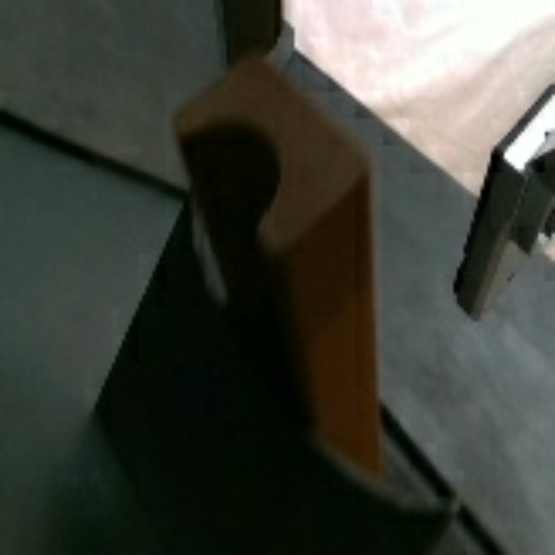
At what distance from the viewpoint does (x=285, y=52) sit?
62.5 centimetres

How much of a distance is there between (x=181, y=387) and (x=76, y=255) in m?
0.13

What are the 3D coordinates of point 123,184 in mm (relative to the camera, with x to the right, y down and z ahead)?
(-118, -54, 418)

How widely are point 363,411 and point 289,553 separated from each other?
4.0 centimetres

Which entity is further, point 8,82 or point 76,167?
point 76,167

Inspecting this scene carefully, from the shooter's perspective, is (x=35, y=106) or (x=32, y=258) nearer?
(x=32, y=258)

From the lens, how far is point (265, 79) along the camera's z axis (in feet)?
0.45

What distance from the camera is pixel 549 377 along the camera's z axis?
15.19 inches

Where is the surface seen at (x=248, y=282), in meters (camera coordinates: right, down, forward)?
(-0.009, 0.001, 0.164)

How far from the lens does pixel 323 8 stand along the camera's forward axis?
2.370 feet

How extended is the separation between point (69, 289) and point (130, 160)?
0.595 ft

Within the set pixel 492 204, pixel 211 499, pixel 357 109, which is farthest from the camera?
pixel 357 109

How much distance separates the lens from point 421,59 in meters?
0.63

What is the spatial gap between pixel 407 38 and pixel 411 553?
594 mm

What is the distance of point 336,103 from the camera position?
1.880ft

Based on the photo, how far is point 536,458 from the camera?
35.3 centimetres

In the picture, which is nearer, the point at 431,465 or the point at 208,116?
the point at 208,116

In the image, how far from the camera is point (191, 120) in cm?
13.5

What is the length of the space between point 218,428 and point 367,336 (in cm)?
5.6

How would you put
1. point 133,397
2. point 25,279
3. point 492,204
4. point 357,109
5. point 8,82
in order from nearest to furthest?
point 492,204, point 133,397, point 25,279, point 8,82, point 357,109

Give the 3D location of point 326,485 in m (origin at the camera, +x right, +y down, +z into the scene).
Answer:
(0.014, 0.044, 0.149)

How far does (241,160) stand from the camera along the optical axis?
0.14 m

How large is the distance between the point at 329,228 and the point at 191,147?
0.04 m
